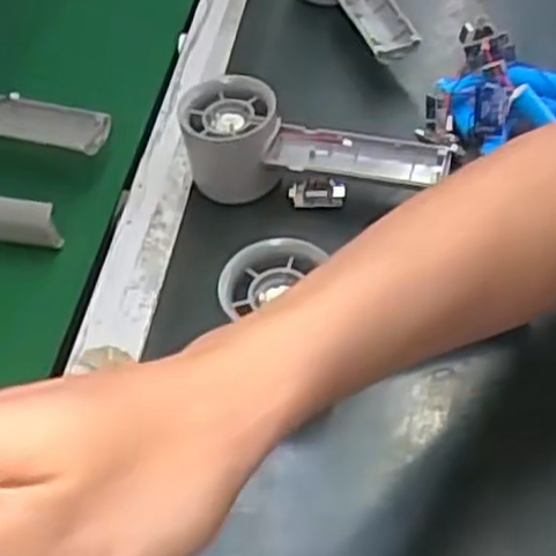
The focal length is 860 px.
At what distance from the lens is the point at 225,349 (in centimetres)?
23.0

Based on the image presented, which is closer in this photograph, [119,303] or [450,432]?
[450,432]

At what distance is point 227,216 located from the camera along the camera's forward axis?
0.526 meters

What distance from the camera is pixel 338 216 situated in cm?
51.9

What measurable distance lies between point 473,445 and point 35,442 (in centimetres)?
26.7

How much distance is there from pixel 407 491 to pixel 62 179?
12.64 inches

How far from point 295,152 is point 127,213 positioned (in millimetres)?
110

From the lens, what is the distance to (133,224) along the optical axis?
524 millimetres

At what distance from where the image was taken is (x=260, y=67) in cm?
68.5

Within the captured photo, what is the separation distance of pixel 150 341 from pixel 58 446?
0.289m

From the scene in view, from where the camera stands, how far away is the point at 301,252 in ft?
1.408

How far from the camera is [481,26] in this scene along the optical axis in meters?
0.571

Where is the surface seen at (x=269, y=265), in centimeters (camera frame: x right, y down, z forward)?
(-0.4, -0.6, 43.0)

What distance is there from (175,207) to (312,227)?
0.084 metres

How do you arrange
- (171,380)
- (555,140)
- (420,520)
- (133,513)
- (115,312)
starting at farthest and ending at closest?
(115,312)
(420,520)
(555,140)
(171,380)
(133,513)

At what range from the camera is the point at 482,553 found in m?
0.378

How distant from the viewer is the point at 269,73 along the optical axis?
68.6cm

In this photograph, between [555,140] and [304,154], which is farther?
[304,154]

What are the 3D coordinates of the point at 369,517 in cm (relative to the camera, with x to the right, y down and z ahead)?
(4.2, 10.8, 39.0)

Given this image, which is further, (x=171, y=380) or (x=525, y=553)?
(x=525, y=553)

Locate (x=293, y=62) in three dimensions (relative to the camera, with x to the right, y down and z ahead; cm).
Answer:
(1.2, -17.0, 67.7)

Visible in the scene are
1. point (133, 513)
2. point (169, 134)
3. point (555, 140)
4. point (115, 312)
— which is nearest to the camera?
point (133, 513)

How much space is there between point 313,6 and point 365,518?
404mm
